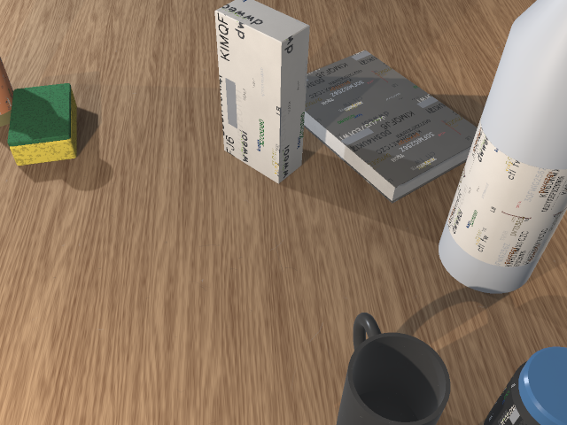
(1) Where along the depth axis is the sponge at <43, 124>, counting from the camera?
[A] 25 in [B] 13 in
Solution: [A]
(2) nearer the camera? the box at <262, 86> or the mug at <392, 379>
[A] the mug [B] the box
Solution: [A]
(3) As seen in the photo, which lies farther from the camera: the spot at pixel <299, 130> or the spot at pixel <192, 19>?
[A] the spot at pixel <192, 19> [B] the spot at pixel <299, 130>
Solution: [A]
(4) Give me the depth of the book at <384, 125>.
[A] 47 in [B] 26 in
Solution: [B]
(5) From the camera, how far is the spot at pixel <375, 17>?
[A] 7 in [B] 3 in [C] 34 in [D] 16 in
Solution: [C]
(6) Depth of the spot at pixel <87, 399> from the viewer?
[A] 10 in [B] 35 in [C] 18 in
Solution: [C]
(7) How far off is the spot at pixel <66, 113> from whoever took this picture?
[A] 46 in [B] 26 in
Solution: [B]
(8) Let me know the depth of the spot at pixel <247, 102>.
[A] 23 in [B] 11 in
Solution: [A]
